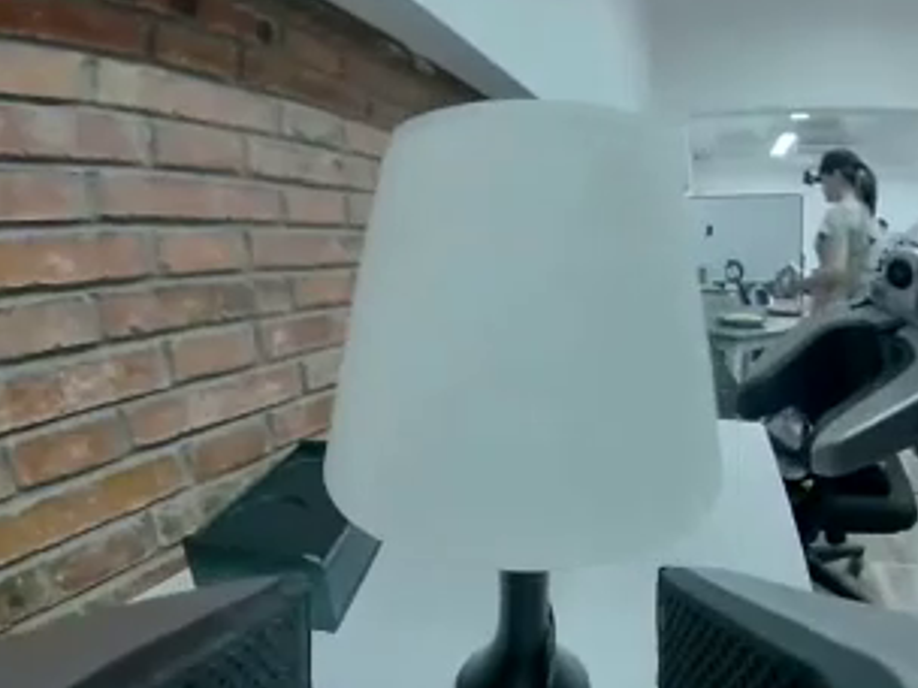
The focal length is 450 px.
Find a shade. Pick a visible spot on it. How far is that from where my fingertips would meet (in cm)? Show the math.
Where the fingertips would meet: at (524, 555), depth ≈ 11.0 cm
Shade: at (526, 408), depth ≈ 16.4 cm
Forward = object depth - fingertip depth = 16.4 - 11.0 = 5.4 cm
Right of the fingertips ≈ 0.4 cm
Down from the fingertips ≈ -3.0 cm
Straight-line distance = sqrt(forward^2 + right^2 + down^2) = sqrt(5.4^2 + 0.4^2 + (-3.0)^2) = 6.2 cm
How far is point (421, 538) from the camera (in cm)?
16.8
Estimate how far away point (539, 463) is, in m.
0.163
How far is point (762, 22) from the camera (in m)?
2.576
